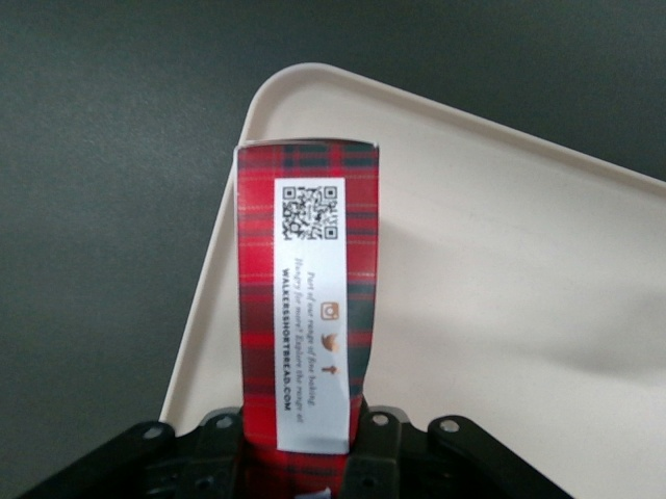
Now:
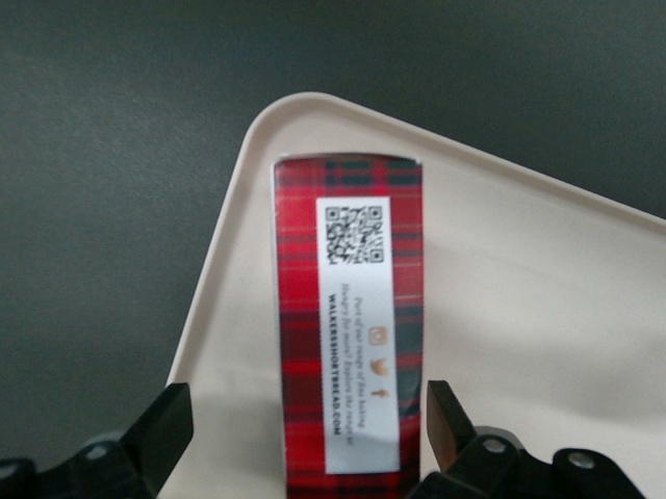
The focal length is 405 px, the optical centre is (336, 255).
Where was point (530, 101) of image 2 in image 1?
[519, 69]
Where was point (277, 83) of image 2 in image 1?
[278, 57]
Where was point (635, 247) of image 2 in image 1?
[625, 206]
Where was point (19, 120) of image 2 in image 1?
[35, 97]
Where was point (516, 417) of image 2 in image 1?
[518, 372]
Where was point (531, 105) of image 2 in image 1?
[520, 73]
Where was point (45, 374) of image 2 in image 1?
[65, 340]
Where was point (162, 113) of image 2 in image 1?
[170, 88]
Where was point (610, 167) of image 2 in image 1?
[598, 130]
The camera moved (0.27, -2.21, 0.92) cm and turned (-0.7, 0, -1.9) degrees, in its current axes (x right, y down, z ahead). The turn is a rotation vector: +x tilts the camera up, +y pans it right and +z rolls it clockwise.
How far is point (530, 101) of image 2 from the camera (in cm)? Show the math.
Same point in image 1: (519, 69)
Lens distortion: small
Corrected for the turn = (519, 69) rotated by (0.7, 0, 1.9) degrees = (526, 69)
Parallax in y = 69 - 101 = -32 px
Pixels from centre = 69 - 255 = -186 px
Depth = (focal length * move down - pixels from centre * move ahead) / parallax = (405 * (-2.21) - (-186) * 0.92) / (-32) = (-895.05 - (-171.12)) / (-32) = -723.93 / (-32) = 22.6 cm
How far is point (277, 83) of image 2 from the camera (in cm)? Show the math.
Same point in image 1: (278, 57)
Lens distortion: small
Corrected for the turn = (278, 57) rotated by (0.7, 0, 1.9) degrees = (284, 49)
Parallax in y = 49 - 83 = -34 px
Pixels from centre = 49 - 255 = -206 px
Depth = (focal length * move down - pixels from centre * move ahead) / parallax = (405 * (-2.21) - (-206) * 0.92) / (-34) = (-895.05 - (-189.52)) / (-34) = -705.53 / (-34) = 20.8 cm
